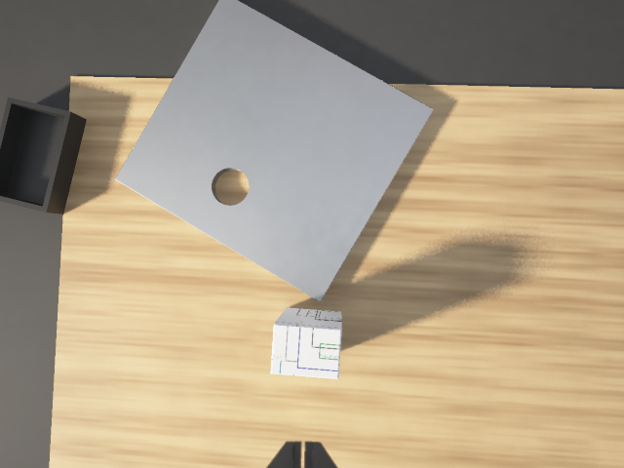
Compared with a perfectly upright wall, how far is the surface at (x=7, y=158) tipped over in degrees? 0
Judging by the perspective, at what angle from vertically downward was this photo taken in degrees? 4
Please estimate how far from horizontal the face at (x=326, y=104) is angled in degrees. 0
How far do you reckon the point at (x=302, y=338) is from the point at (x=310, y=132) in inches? 5.3
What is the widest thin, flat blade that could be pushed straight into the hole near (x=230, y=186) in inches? 1.0
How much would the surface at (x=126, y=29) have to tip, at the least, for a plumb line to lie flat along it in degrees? 90
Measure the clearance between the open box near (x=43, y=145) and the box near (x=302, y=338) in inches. 6.6
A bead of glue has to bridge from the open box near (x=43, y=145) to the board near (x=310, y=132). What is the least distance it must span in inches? 1.4
